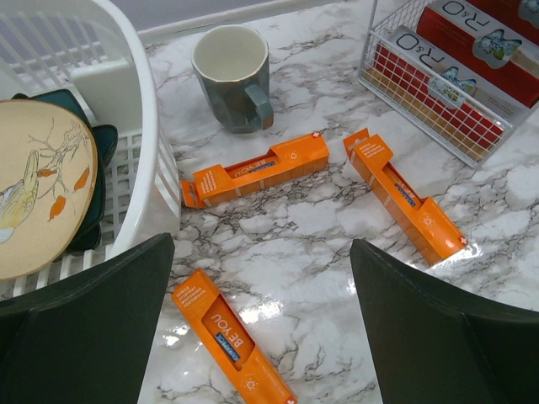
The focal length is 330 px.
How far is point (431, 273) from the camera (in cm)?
35.9
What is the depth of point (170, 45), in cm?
51.4
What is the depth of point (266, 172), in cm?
38.0
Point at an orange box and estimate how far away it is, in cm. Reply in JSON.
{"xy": [433, 233], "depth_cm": 34.1}
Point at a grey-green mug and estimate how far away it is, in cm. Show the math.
Pixel: (231, 55)
Edges: (227, 25), (236, 132)
Size in the image = sqrt((236 - 227)^2 + (132 - 25)^2) = 107 px
Actual size: about 12.2 cm
Depth = focal length * actual size / size in the image = 330 * 12.2 / 107 = 37.6 cm
